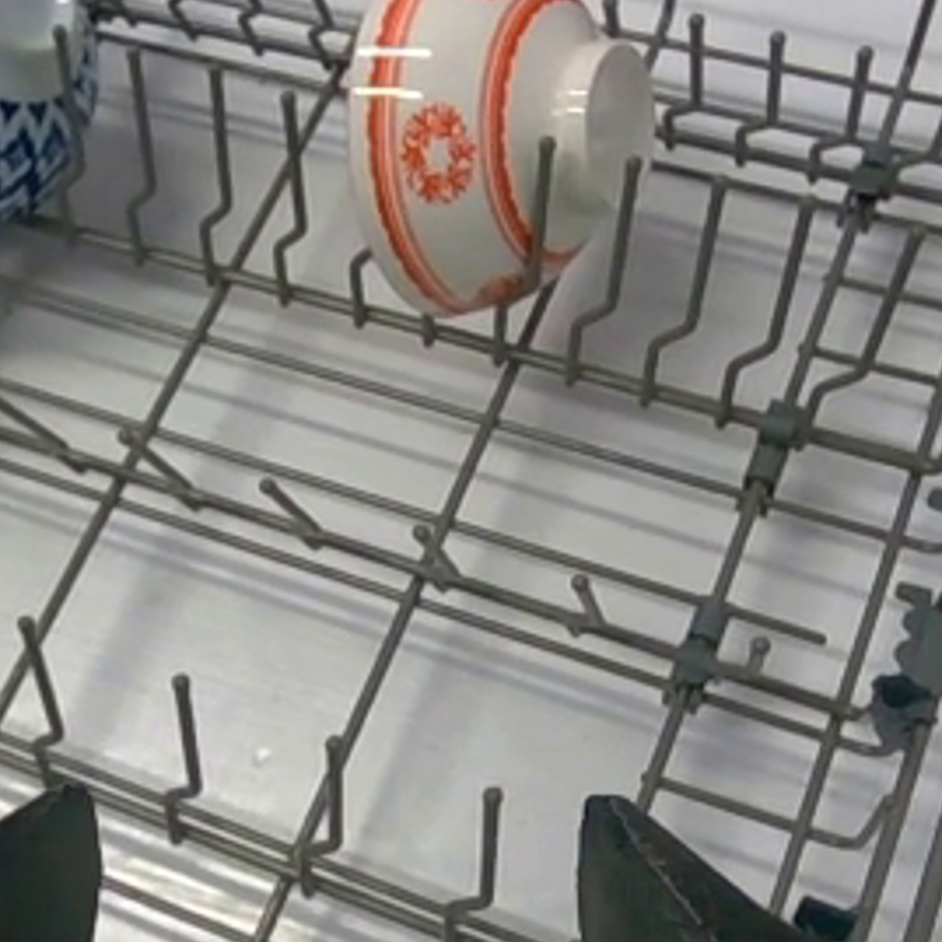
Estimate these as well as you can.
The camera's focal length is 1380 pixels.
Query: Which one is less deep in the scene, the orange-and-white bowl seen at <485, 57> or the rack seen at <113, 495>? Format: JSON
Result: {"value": "orange-and-white bowl"}
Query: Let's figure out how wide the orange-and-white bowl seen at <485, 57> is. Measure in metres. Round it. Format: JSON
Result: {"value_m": 0.09}
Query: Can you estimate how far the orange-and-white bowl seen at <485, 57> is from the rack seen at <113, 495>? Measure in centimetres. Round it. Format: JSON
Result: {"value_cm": 18}
